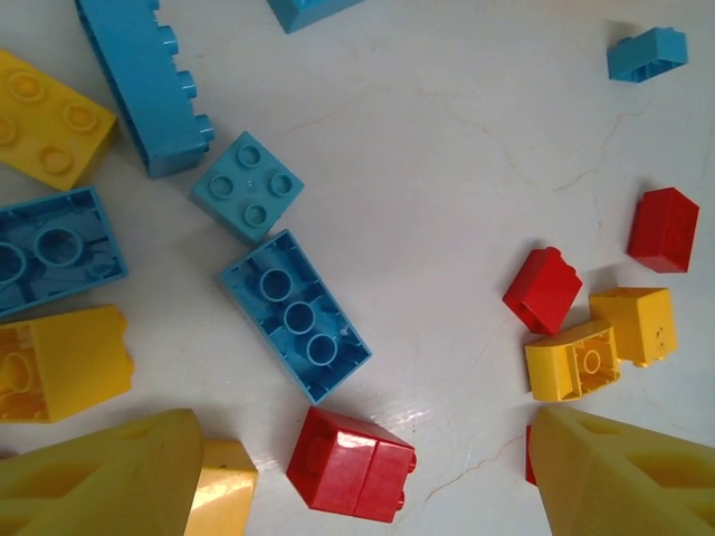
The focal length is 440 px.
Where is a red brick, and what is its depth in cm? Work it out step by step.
Pixel: (352, 462)
Edges: (294, 450), (404, 486)
Span in pixels = sqrt((404 - 294)**2 + (486 - 450)**2) = 116 px
Real span ~ 4.8 cm
Depth = focal length * real span / span in pixels = 440 * 4.8 / 116 = 18.2 cm
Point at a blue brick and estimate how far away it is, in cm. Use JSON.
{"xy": [296, 316], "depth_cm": 17.9}
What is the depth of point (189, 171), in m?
0.177
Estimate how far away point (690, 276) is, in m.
0.326
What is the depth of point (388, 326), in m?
0.214
